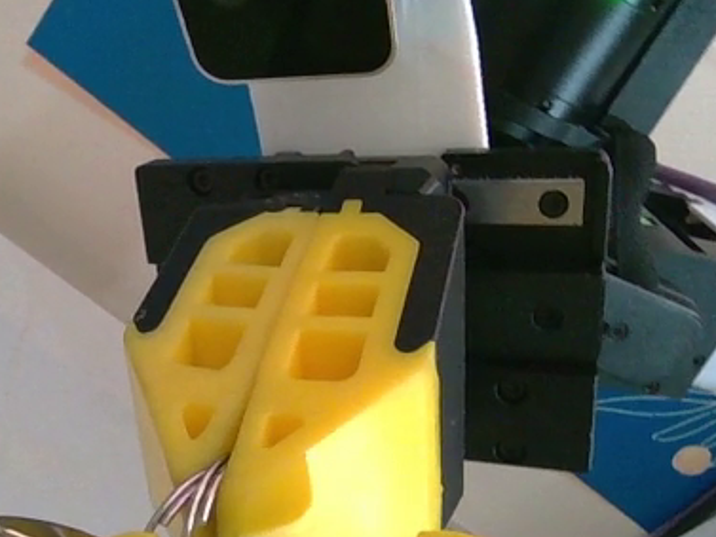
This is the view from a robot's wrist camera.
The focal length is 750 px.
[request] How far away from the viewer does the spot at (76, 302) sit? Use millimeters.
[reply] 618 millimeters
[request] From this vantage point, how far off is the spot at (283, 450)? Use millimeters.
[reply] 97 millimeters
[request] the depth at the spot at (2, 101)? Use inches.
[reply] 25 inches
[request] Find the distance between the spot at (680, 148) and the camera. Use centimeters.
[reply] 65 centimeters
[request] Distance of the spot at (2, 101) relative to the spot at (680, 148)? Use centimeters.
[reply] 58 centimeters
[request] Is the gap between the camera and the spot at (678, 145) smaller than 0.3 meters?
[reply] no
